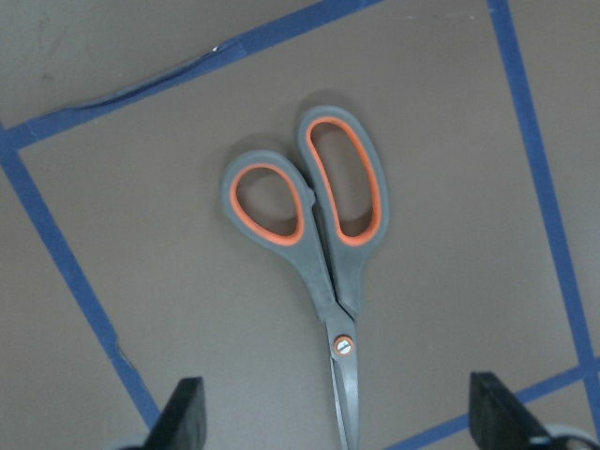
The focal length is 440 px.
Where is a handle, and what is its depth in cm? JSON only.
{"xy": [351, 250], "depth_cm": 21.7}
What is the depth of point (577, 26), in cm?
21.1
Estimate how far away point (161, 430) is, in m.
0.11
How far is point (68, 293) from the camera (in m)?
0.22
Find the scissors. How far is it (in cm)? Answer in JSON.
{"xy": [336, 290], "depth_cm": 22.2}
